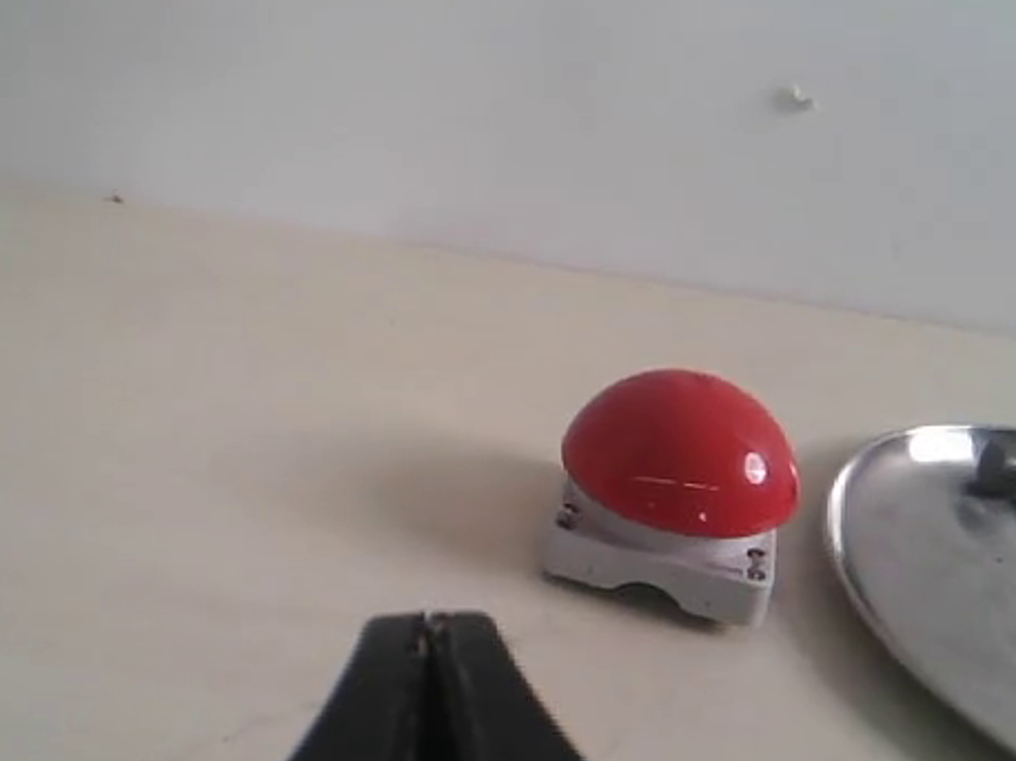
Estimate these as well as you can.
Question: Need depth of the red button from the camera. [centimeters]
Answer: Roughly 35.3 centimetres from the viewpoint.

Question: Give me the width of the red button, please. [centimeters]
Answer: The red button: about 7.8 centimetres.

Question: the depth at the plate, in centimeters?
Answer: Maybe 43.5 centimetres.

